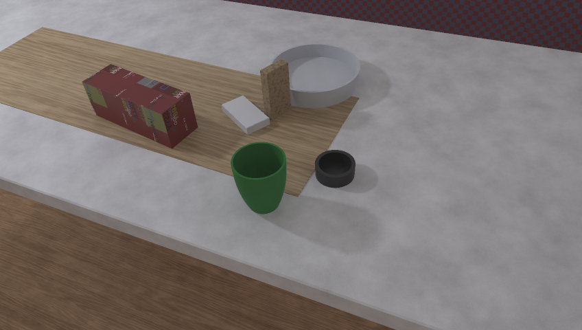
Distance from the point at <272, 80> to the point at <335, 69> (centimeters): 16.0 cm
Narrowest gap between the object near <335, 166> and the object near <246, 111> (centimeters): 11.1 cm
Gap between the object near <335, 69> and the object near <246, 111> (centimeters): 4.6 cm
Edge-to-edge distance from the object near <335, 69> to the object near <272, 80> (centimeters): 0.5 cm
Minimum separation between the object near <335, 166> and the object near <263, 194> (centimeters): 4.9 cm
